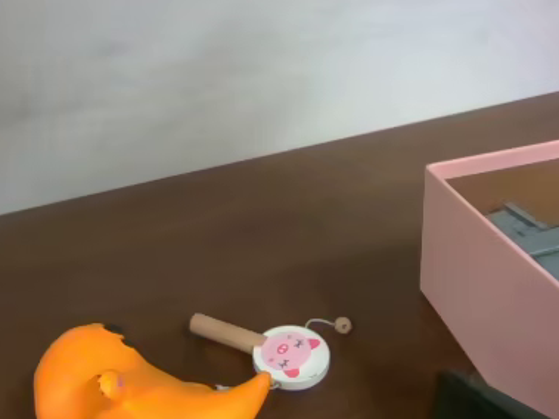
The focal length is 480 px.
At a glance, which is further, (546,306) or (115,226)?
(115,226)

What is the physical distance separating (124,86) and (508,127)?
0.459 meters

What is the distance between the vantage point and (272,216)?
1.635 ft

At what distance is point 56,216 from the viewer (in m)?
0.556

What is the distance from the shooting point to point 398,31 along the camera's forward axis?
60.9cm

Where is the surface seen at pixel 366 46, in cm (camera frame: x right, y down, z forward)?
(10.1, -19.6, 60.7)

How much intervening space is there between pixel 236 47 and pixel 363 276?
12.59 inches

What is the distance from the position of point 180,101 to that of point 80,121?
0.125 m

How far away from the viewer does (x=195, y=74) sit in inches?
22.41

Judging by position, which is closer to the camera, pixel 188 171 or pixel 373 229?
pixel 373 229

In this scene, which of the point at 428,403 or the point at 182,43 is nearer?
the point at 428,403

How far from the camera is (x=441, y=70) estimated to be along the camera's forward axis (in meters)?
0.645

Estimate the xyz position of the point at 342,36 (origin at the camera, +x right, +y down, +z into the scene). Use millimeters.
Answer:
(72, -206, 595)

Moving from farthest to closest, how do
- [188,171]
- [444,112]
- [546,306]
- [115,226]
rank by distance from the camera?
[444,112], [188,171], [115,226], [546,306]

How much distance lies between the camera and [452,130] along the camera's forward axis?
2.067ft

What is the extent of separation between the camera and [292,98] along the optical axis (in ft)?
2.008

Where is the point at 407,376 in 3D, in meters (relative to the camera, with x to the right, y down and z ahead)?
(0.078, 0.104, 0.308)

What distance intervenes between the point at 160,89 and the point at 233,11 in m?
0.122

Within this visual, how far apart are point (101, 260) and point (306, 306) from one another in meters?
0.217

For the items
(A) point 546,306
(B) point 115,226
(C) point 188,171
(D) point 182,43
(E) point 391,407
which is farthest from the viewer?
(C) point 188,171

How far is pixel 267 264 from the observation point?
426 millimetres

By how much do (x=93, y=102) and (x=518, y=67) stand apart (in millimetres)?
538

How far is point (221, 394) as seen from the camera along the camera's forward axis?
0.235 metres
